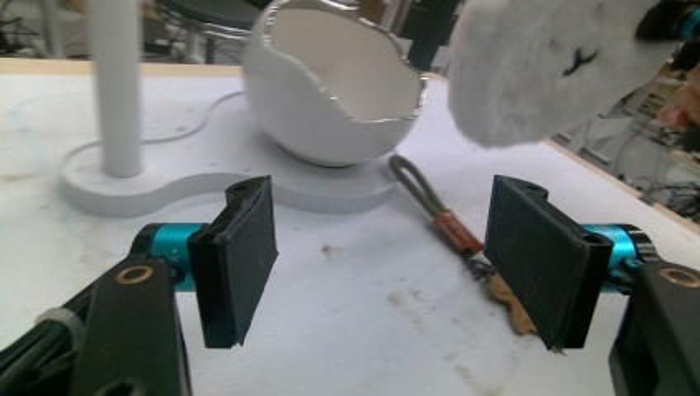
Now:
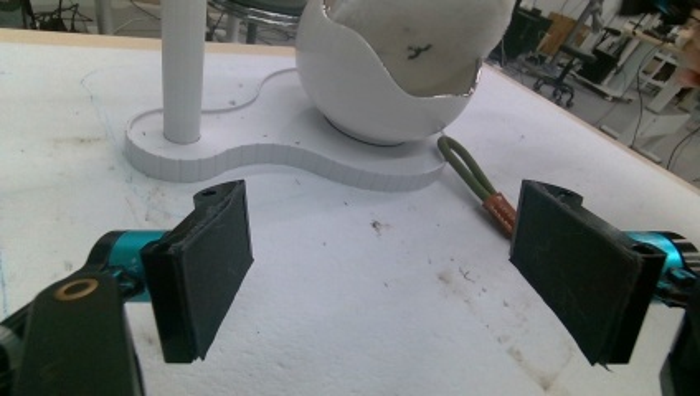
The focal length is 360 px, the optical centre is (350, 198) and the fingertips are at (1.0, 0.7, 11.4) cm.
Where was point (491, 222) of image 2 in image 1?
[440, 239]
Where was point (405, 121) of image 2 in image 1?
[351, 145]
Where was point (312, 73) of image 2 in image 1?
[259, 97]
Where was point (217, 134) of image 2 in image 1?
[161, 165]
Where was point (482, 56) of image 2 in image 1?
[427, 77]
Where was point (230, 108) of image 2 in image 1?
[176, 136]
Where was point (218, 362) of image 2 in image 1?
out of view
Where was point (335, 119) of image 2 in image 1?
[285, 143]
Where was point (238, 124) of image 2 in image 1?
[185, 153]
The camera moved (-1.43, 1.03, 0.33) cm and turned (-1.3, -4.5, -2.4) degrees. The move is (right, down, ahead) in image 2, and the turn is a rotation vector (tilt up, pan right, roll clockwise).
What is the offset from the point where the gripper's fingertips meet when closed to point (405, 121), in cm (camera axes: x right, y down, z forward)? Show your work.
Match in image 1: (351, 145)
Lens distortion: small
Without the rotation = (351, 145) rotated by (1.3, 4.5, 2.4) degrees = (382, 137)
Parallax in x = 382 - 405 = -23 px
Pixels from centre = 382 - 350 = 32 px
Depth = (focal length * move right - pixels from centre * move ahead) / parallax = (360 * (-1.43) - 32 * 0.33) / (-23) = (-514.8 - 10.56) / (-23) = -525.36 / (-23) = 22.8 cm
Right of the camera = (x - centre x) * depth / focal length = (405 - 350) * 22.8 / 360 = 3.5 cm
Down from the camera = (y - centre y) * depth / focal length = (121 - 198) * 22.8 / 360 = -4.9 cm
From the fingertips = (right, down, depth) - fingertips = (3.5, -4.9, 22.8) - (1.0, 0.7, 11.4) = (2.5, -5.6, 11.4) cm
Between the fingers? no
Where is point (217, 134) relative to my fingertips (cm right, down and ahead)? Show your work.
Match in image 1: (161, 165)
Lens distortion: small
Without the rotation = (161, 165) rotated by (1.3, 4.5, 2.4) degrees = (197, 151)
Parallax in x = 197 - 217 = -20 px
Pixels from centre = 197 - 350 = -153 px
Depth = (focal length * move right - pixels from centre * move ahead) / parallax = (360 * (-1.43) - (-153) * 0.33) / (-20) = (-514.8 - (-50.49)) / (-20) = -464.31 / (-20) = 23.2 cm
Right of the camera = (x - centre x) * depth / focal length = (217 - 350) * 23.2 / 360 = -8.6 cm
Down from the camera = (y - centre y) * depth / focal length = (134 - 198) * 23.2 / 360 = -4.1 cm
From the fingertips = (right, down, depth) - fingertips = (-8.6, -4.1, 23.2) - (1.0, 0.7, 11.4) = (-9.6, -4.8, 11.8) cm
Between the fingers? no
